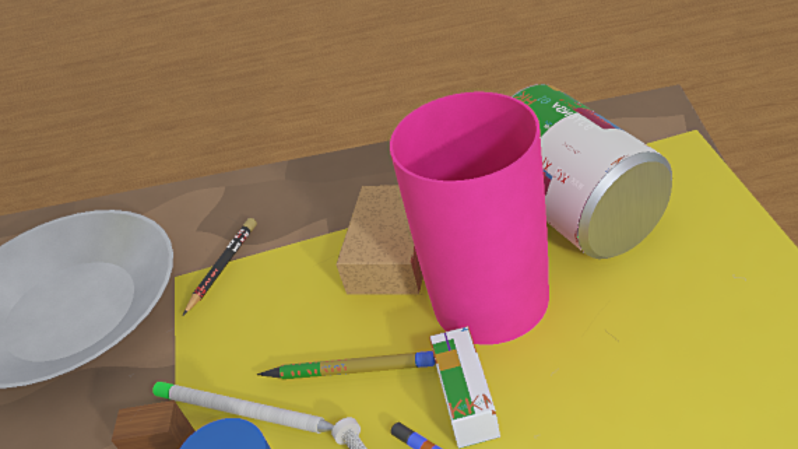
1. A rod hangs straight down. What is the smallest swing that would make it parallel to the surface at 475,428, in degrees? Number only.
0
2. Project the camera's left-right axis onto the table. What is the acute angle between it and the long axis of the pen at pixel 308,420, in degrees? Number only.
22
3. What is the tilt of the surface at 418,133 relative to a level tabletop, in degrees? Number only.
90
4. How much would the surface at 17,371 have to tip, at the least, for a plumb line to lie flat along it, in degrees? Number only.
59
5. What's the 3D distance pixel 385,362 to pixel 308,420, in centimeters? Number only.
5.6
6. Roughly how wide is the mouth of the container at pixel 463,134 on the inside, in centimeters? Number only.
7.5
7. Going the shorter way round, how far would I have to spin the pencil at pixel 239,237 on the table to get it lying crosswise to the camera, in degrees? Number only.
67
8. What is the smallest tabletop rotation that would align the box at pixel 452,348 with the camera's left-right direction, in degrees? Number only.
80
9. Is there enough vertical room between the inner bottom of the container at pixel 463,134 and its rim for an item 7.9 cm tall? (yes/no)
Yes.
